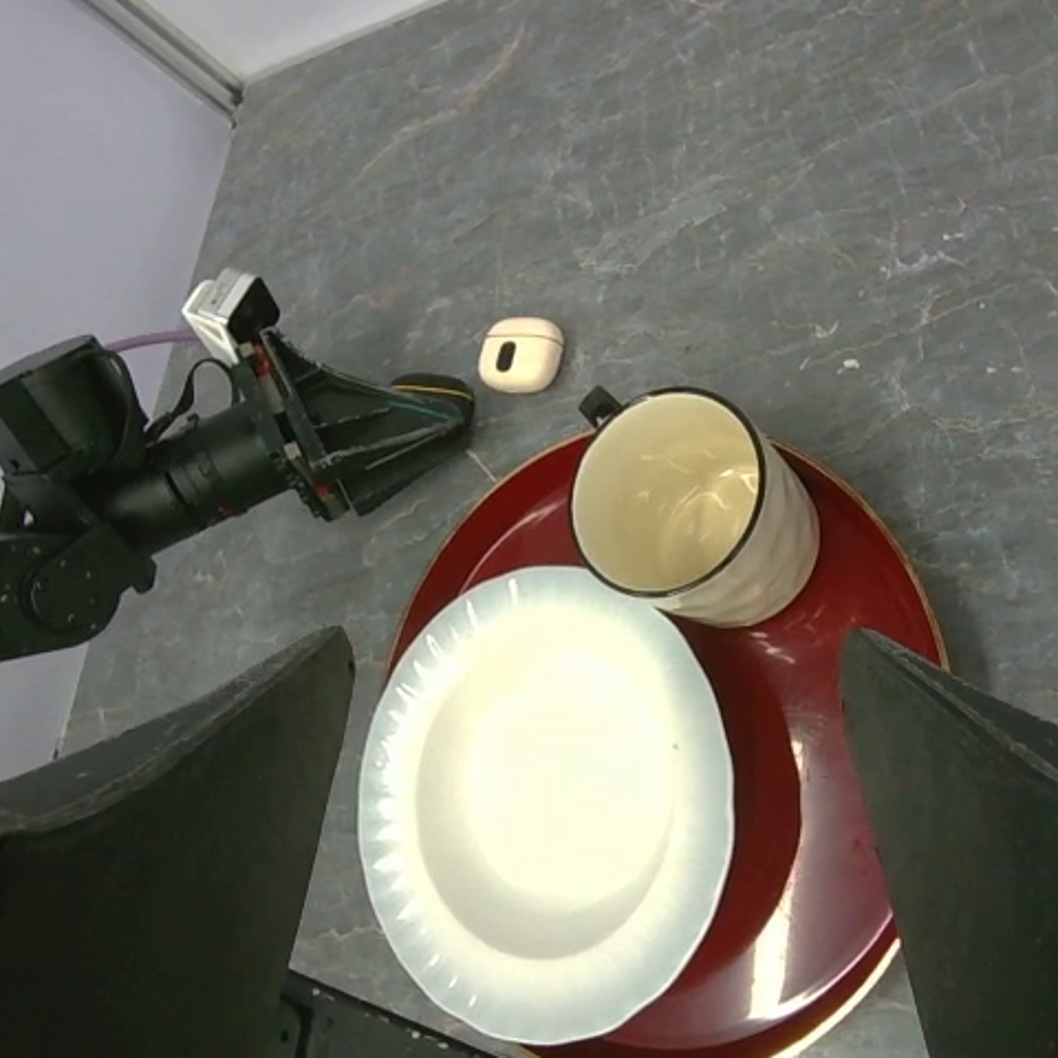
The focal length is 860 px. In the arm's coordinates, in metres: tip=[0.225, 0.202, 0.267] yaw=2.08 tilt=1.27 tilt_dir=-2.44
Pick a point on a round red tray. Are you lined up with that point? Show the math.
Round red tray: pixel (801, 937)
Going straight down, the gripper lands at: (918, 760)
Offset right in the picture ≈ -0.053 m
Offset up in the picture ≈ -0.069 m
Picture right, in the arm's axes = (cos(yaw), sin(yaw)) = (cos(2.08), sin(2.08)) = (-0.487, 0.873)
Picture up, in the arm's axes = (-sin(yaw), cos(yaw)) = (-0.873, -0.487)
Move = offset right × picture right + offset up × picture up = -0.053 × (-0.487, 0.873) + (-0.069) × (-0.873, -0.487) = (0.086, -0.013) m
New position = tip + move = (0.225, 0.202) + (0.086, -0.013) = (0.311, 0.189) m
Distance to move = √(0.086² + (-0.013)²) = 0.087 m
Lined up (within 0.02 m)? 0.087 ≥ 0.02, so no
